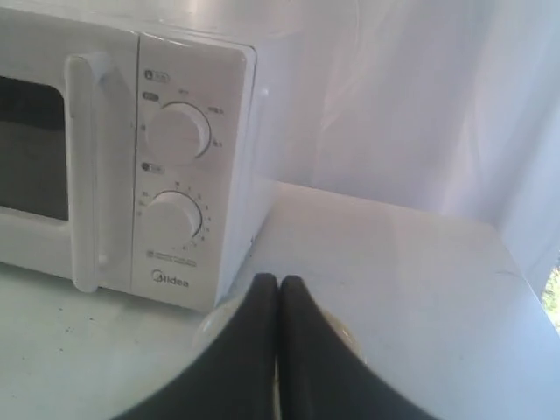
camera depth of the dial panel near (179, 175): 34 centimetres
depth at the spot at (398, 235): 64 centimetres
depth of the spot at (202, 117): 32 centimetres
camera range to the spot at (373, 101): 74 centimetres
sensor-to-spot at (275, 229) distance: 60 centimetres
